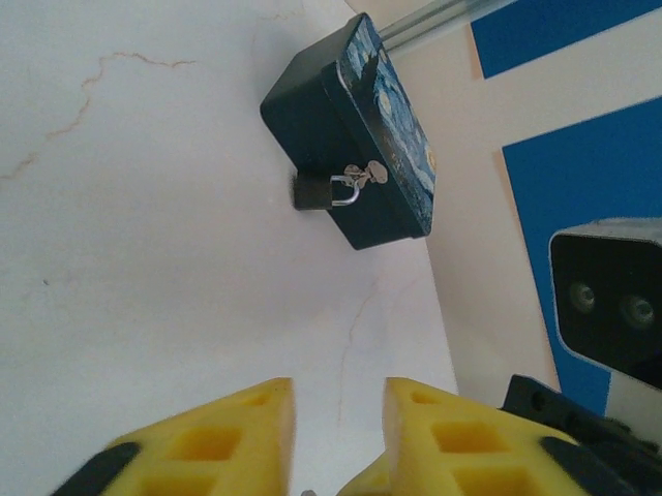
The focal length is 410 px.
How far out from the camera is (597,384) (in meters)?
0.54

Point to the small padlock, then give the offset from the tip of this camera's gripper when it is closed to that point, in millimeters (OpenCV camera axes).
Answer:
(312,192), offset (-17, -77, 232)

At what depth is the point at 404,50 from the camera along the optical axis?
681 millimetres

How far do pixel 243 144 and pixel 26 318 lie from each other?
178mm

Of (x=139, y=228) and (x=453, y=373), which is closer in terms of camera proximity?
(x=139, y=228)

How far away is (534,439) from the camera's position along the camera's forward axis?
6.3cm

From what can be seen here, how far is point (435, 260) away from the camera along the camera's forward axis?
65.5cm

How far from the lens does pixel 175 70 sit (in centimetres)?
25.0

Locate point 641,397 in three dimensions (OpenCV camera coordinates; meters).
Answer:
(0.089, 0.044, 0.116)

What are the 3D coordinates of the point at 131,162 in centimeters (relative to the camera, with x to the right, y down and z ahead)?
(-10.4, -4.3, 21.0)

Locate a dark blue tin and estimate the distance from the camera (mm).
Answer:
(362, 135), 305 mm

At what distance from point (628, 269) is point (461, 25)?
653mm

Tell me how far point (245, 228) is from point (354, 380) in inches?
6.52

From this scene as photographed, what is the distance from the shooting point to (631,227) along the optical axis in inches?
4.49

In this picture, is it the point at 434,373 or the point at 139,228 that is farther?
the point at 434,373

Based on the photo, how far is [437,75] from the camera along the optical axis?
2.165 ft

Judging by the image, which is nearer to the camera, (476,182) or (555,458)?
(555,458)

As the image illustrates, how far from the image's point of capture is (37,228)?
6.53 inches

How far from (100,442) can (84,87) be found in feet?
0.54
